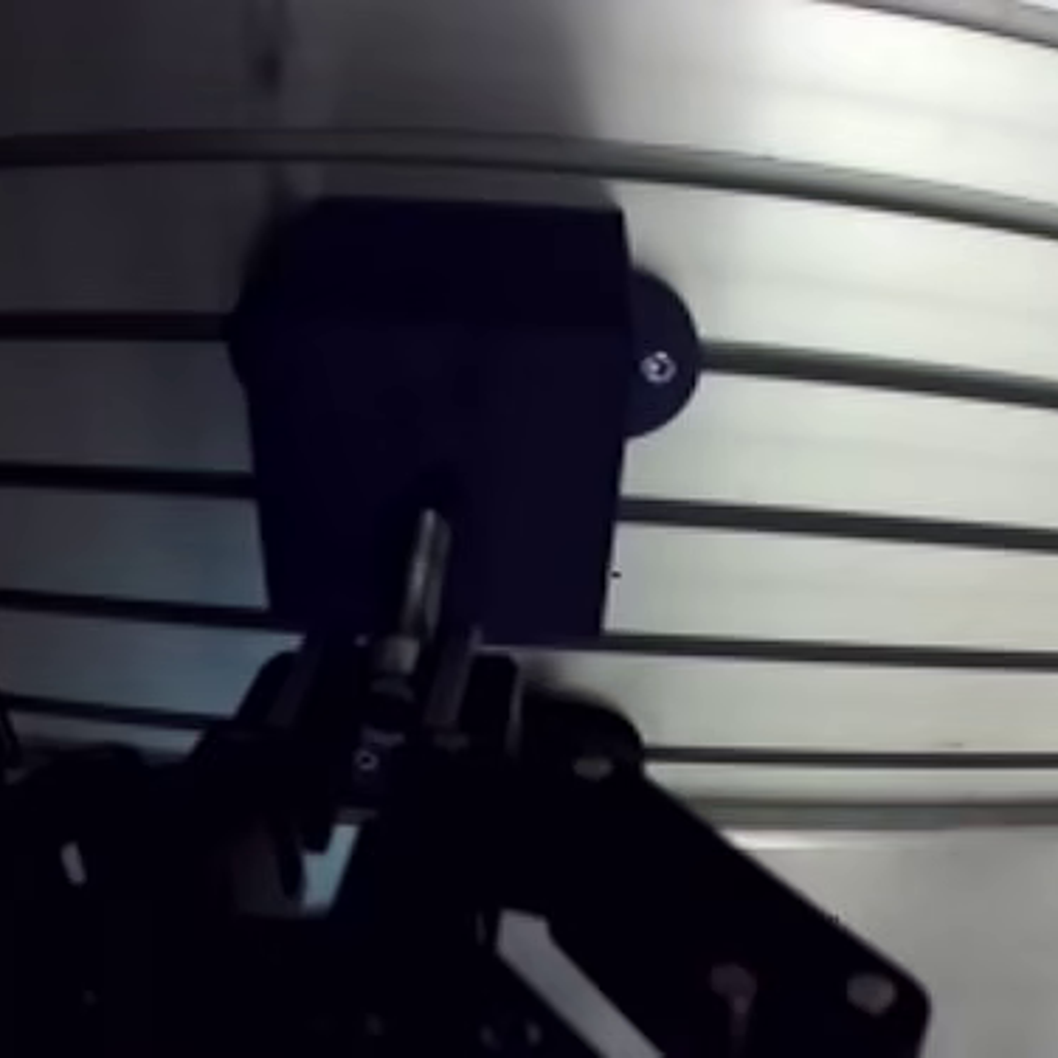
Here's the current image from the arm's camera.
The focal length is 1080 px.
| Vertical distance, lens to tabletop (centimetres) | 24.8 |
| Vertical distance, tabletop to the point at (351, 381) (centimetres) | 6.9 |
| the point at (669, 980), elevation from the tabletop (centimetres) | 19.3 |
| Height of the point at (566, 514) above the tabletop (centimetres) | 7.0 |
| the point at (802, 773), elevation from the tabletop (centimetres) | 0.0 |
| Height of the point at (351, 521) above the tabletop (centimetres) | 7.0 |
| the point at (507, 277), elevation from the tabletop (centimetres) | 4.5 |
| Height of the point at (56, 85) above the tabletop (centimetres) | 0.0 |
